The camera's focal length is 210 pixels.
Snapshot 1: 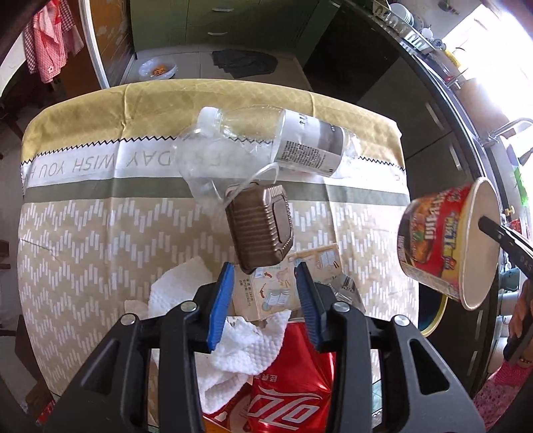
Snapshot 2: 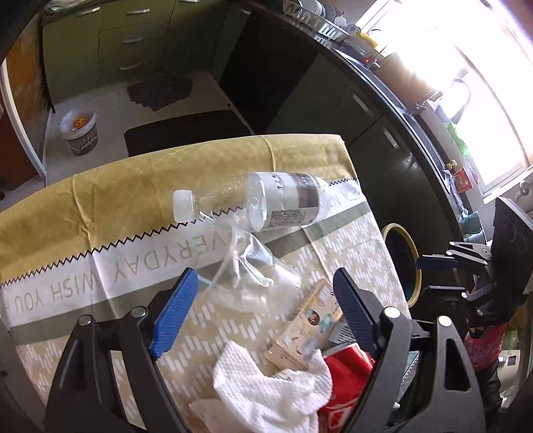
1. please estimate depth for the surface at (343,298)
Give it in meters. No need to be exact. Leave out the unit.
0.10
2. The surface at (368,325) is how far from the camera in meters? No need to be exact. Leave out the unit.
0.07
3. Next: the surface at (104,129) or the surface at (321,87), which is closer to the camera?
surface at (321,87)
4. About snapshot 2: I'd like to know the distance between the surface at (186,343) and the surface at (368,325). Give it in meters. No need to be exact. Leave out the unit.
0.17
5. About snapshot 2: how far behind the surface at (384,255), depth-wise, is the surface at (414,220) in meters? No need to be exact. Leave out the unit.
0.34
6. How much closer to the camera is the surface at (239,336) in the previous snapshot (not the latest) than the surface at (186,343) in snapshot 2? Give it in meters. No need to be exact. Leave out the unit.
0.04
